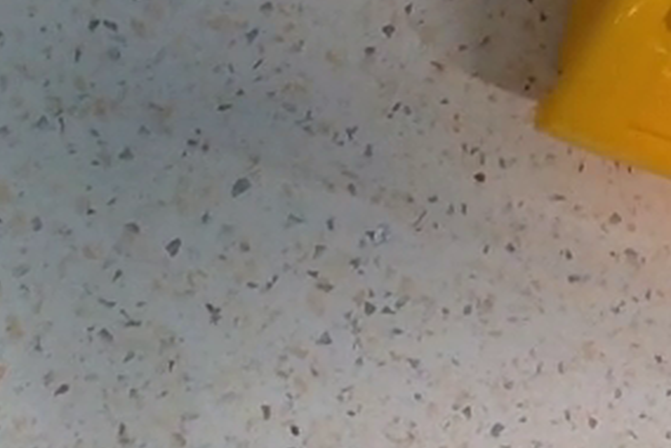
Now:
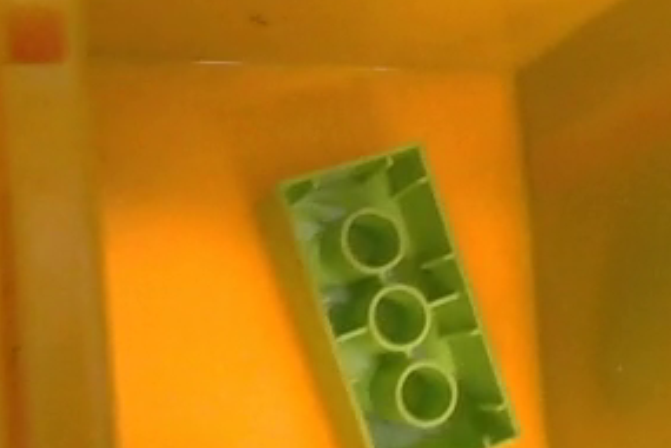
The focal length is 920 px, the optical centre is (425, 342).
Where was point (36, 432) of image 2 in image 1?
out of view
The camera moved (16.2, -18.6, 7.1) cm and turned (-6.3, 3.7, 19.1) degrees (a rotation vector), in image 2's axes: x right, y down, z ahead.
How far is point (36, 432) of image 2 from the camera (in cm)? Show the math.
Match in image 1: out of view, so can't triangulate
Estimated depth: about 10.8 cm
